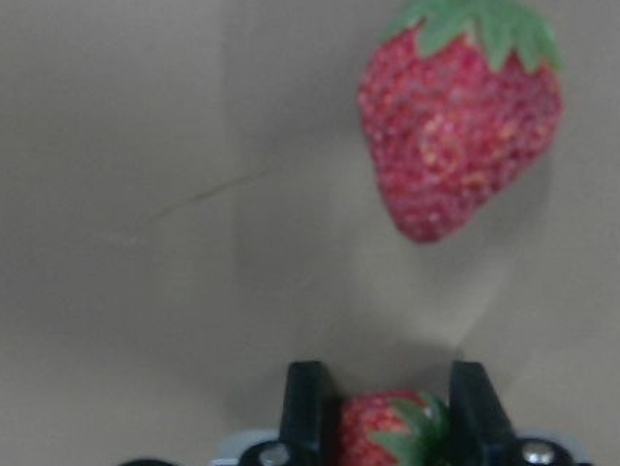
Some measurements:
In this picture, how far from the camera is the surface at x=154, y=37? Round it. 0.12 metres
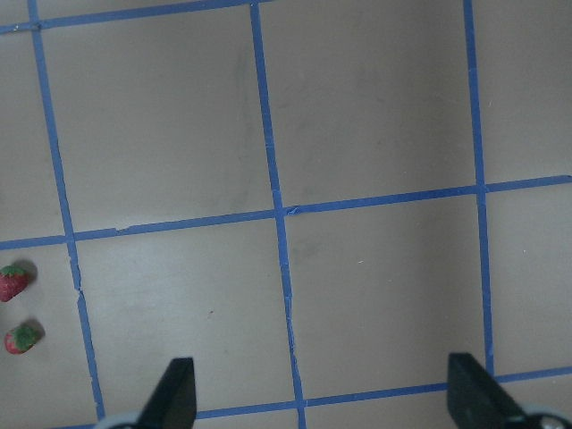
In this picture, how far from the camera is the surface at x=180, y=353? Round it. 0.49 metres
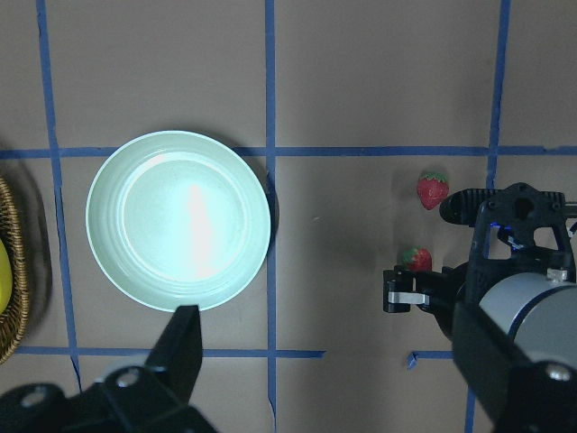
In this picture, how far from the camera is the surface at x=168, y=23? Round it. 0.43 metres
